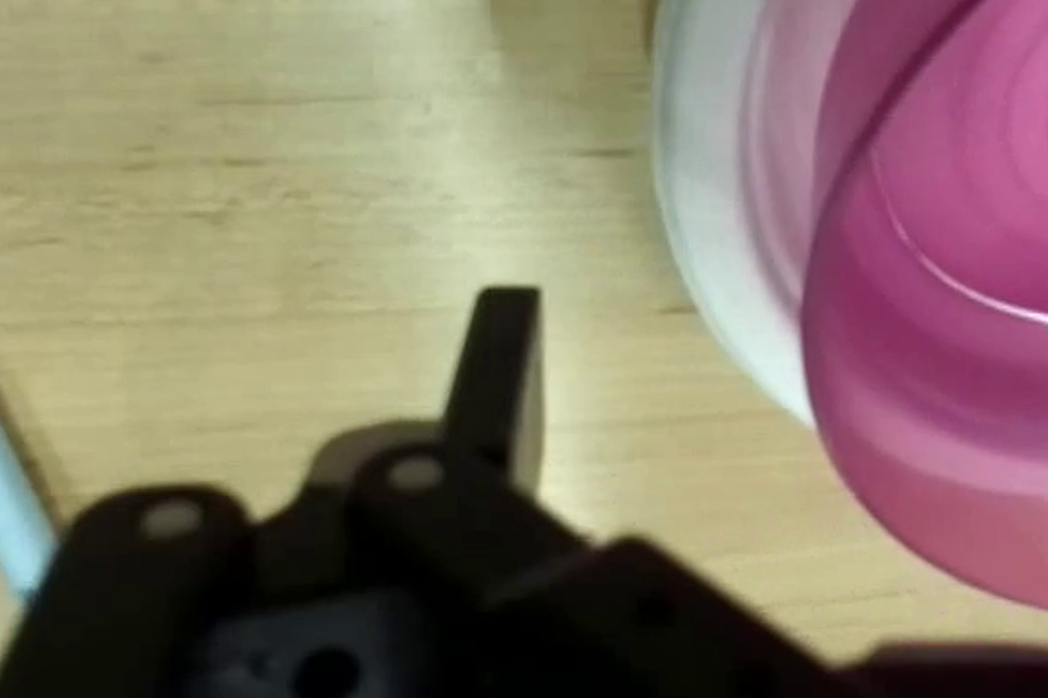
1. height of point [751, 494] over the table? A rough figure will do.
0 cm
